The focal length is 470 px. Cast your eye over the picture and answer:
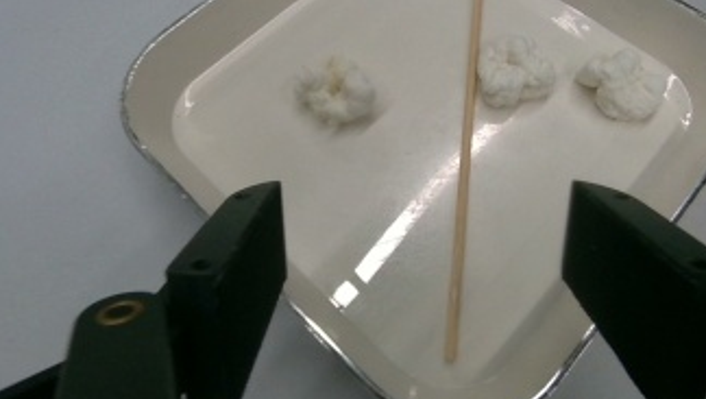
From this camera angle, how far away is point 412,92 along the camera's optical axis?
15.8 centimetres

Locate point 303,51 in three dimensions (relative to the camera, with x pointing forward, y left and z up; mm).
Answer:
(167, 17, 53)

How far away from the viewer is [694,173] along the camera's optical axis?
12.7cm

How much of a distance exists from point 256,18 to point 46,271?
0.10 m

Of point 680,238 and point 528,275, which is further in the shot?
point 528,275

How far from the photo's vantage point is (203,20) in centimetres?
15.7

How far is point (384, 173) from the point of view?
147 mm

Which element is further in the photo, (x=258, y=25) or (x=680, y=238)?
(x=258, y=25)

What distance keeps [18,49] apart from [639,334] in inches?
8.41

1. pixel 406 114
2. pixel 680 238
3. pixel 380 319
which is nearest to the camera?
pixel 680 238

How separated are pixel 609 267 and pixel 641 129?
91 millimetres

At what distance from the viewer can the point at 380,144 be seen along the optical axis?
151 mm

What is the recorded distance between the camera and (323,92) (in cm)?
14.8

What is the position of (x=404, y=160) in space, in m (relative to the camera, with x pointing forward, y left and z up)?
(0.149, -0.016, 0.012)

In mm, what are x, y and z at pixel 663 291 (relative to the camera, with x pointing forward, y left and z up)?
(65, -44, -13)

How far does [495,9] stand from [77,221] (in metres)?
0.16

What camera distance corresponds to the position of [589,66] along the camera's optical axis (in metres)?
0.15

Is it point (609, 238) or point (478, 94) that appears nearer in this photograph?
point (609, 238)

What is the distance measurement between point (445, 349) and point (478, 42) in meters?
0.10

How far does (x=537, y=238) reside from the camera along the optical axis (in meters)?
0.14

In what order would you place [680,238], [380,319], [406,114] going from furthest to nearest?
[406,114], [380,319], [680,238]

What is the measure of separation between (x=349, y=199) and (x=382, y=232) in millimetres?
14

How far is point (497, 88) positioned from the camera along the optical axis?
145 millimetres
